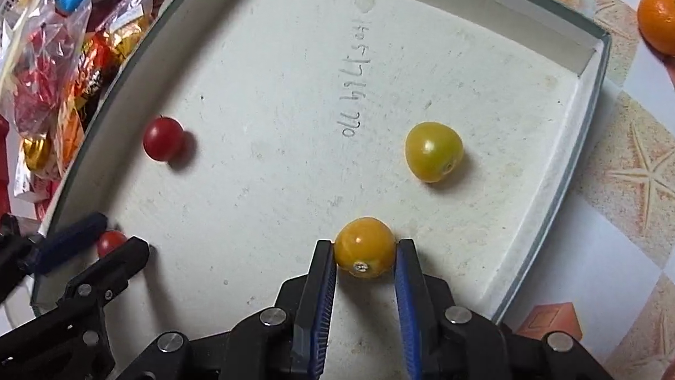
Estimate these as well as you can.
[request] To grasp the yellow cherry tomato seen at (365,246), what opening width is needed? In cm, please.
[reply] Around 2.2 cm
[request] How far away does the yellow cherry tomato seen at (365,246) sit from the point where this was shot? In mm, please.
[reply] Around 114 mm
